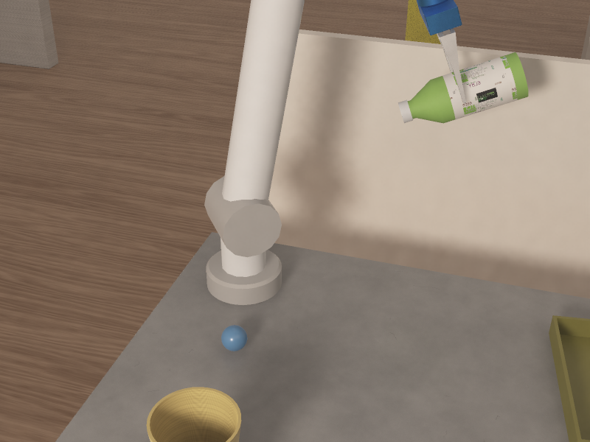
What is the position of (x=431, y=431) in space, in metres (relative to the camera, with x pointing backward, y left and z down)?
(-0.889, -0.152, 0.236)

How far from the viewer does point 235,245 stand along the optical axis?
1.030 m

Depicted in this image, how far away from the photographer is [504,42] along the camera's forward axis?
4.139 meters

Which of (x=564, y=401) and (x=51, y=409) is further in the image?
(x=51, y=409)

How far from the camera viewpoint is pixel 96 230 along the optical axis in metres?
2.553

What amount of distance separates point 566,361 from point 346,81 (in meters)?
0.556

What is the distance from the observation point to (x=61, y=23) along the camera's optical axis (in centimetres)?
435.5

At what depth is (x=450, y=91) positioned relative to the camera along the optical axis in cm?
106.7

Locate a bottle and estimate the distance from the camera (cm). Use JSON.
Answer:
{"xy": [477, 88], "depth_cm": 106.0}

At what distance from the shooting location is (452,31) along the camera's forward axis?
3.298 ft

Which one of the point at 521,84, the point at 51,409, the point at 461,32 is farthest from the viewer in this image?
the point at 461,32

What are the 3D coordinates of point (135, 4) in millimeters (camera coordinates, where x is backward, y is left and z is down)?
(-4658, 936, -1269)

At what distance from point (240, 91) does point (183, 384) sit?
0.360m

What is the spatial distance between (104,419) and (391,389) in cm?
33.6

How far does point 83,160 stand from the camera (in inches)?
116.66

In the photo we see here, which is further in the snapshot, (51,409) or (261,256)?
(51,409)

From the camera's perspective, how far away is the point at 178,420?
791mm

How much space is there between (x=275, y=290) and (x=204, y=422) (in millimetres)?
319
